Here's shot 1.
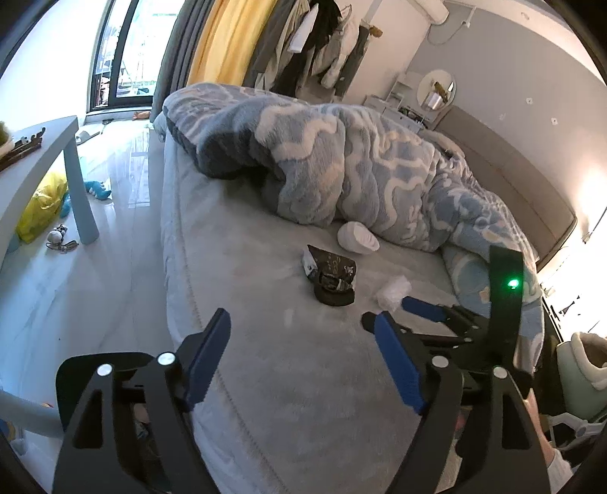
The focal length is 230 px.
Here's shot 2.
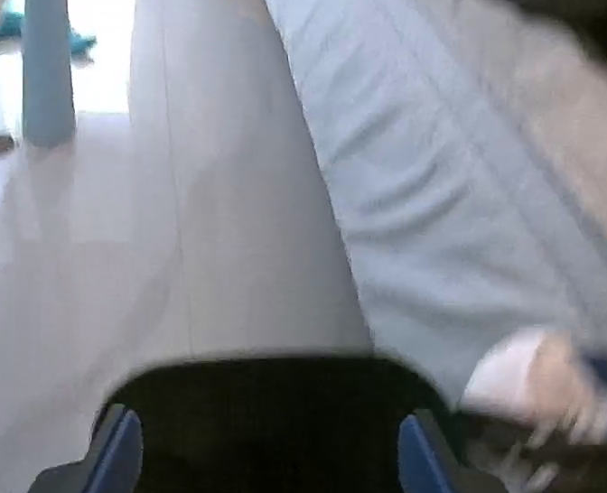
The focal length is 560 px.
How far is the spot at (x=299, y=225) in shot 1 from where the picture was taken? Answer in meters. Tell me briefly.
0.347m, roughly.

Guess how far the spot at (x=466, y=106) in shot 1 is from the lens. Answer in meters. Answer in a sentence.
The depth is 1.463m.

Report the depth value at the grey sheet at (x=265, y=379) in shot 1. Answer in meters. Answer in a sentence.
That's 0.175m.

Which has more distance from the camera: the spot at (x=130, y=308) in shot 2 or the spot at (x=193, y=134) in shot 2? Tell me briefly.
The spot at (x=193, y=134) in shot 2.

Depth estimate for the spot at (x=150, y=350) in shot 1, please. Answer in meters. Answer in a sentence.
The depth is 0.490m.

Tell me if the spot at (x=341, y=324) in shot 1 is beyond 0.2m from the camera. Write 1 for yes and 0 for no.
1

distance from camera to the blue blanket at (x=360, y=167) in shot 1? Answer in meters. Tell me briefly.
0.332m, roughly.

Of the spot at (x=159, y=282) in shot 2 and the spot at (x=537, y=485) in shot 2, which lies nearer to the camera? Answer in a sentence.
The closer one is the spot at (x=537, y=485) in shot 2.

